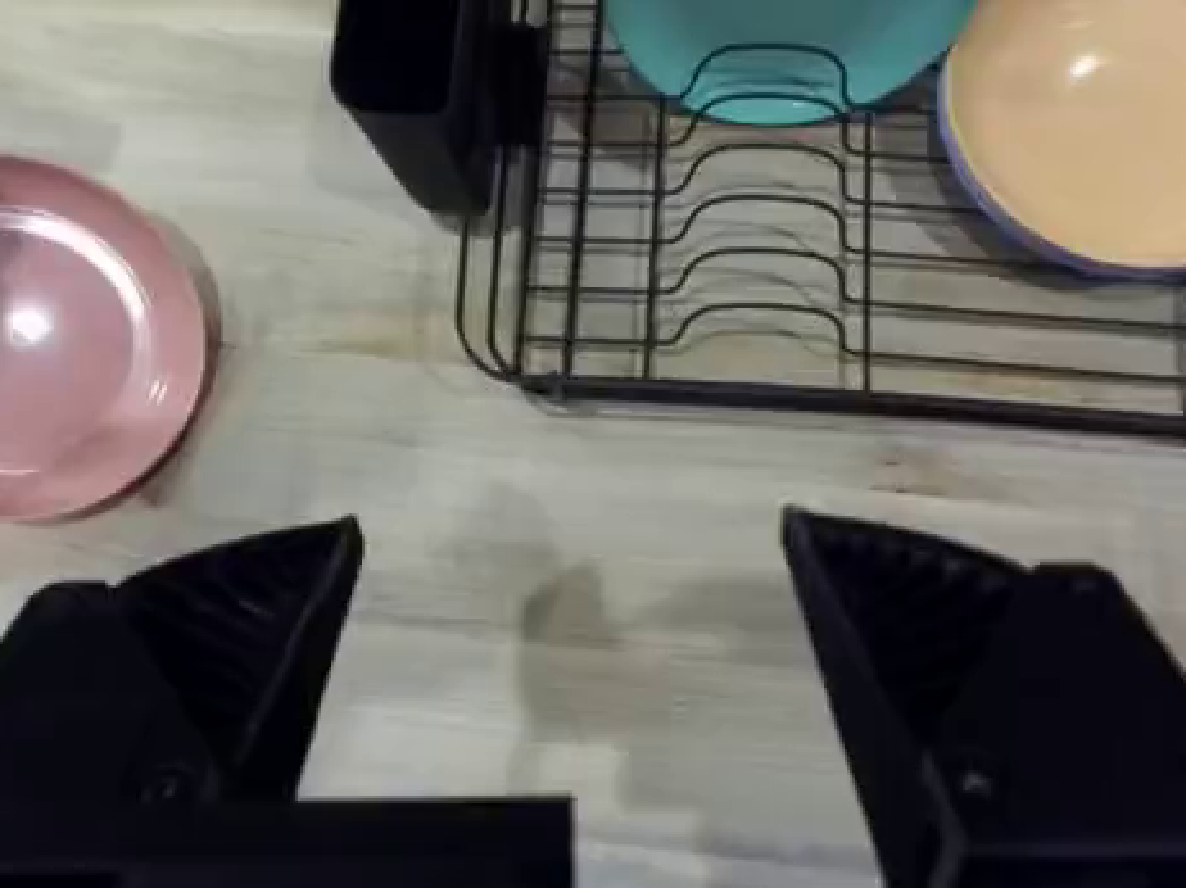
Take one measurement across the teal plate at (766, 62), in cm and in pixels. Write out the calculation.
True size ≈ 15.0 cm
Edges: (632, 62), (933, 62)
Apparent size = 933 − 632 = 301 px
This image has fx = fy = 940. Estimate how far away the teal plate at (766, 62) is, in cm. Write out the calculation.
Distance from the camera = focal length × true size ÷ apparent size = 940 × 15.0 ÷ 301 = 46.8 cm
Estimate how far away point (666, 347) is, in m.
0.489
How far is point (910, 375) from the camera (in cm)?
48.1
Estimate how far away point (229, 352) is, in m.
0.500
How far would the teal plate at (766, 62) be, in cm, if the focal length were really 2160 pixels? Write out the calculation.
Distance from the camera = focal length × true size ÷ apparent size = 2160 × 15.0 ÷ 301 = 107.6 cm
